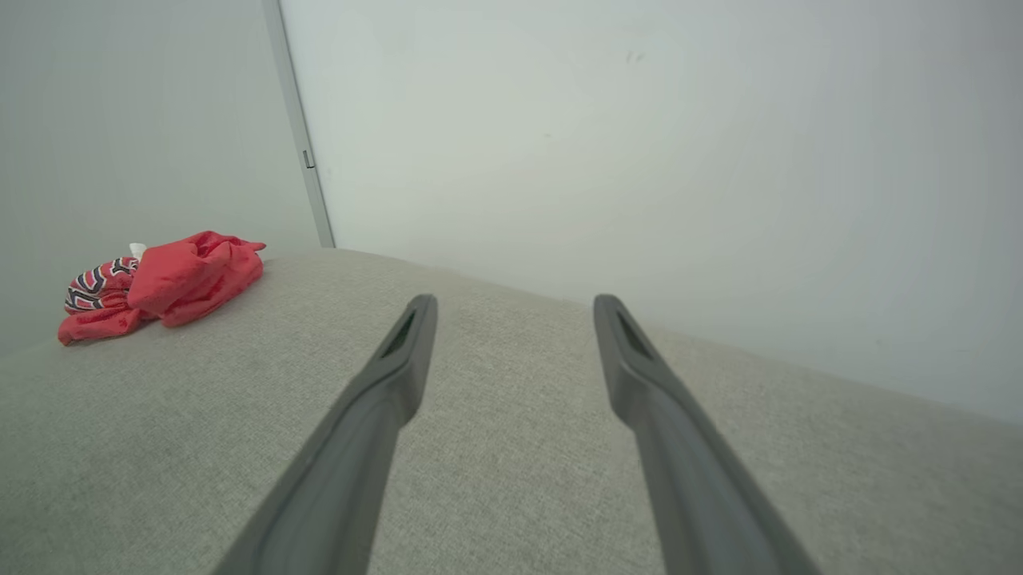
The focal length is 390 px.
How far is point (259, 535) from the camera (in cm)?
5.4
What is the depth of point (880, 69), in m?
0.350
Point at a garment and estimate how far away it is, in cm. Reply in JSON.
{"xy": [197, 270], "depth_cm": 37.0}
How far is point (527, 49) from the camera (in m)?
0.524
